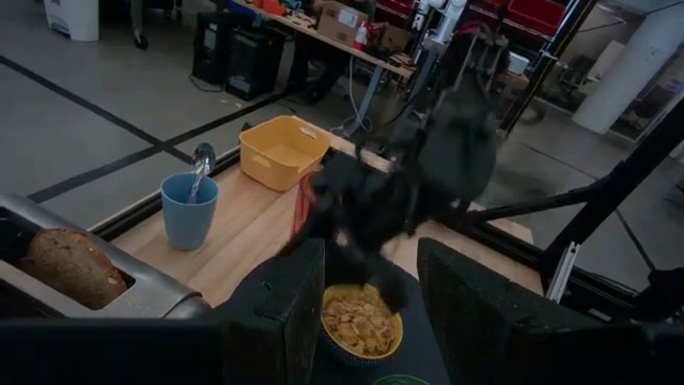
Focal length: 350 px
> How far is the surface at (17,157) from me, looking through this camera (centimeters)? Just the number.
173
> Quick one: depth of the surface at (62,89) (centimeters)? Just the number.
236
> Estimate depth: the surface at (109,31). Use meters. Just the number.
3.42
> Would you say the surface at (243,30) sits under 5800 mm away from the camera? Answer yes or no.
yes
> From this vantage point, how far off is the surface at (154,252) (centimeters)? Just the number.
51
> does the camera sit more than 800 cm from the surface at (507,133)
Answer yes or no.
no
